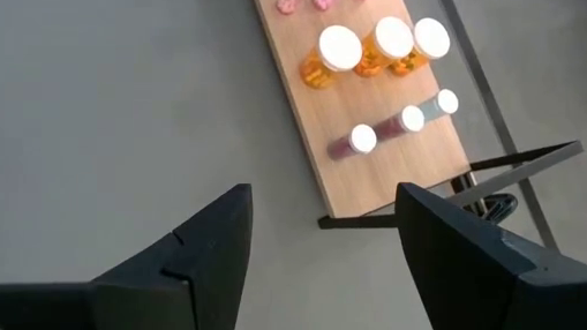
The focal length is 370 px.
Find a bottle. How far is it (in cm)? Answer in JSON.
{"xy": [388, 42], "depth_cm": 37.4}
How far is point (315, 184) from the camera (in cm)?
43.5
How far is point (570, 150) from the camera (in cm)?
32.7
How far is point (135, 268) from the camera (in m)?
0.060
